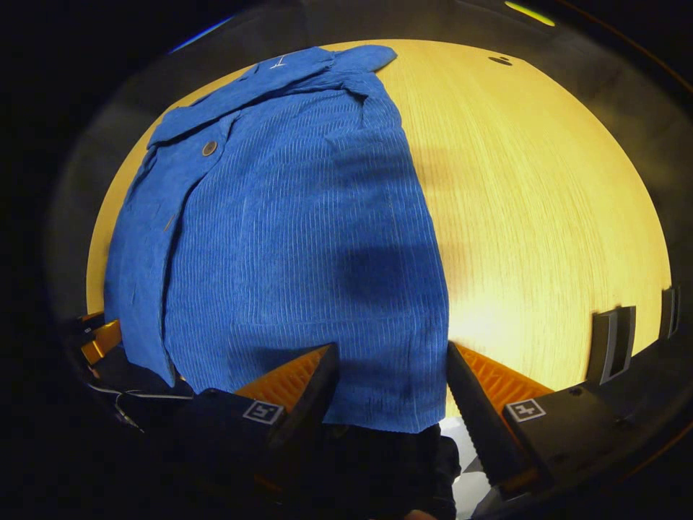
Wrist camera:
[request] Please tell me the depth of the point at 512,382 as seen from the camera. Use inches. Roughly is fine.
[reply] Approx. 3 inches.
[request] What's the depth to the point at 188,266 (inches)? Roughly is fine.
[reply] Approx. 6 inches.
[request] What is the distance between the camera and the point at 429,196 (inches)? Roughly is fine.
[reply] Approx. 6 inches.
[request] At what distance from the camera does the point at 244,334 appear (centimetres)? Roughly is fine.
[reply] Approx. 15 centimetres.
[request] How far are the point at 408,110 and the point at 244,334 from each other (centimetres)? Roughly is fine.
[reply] Approx. 28 centimetres.
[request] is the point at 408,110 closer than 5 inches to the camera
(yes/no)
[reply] No.
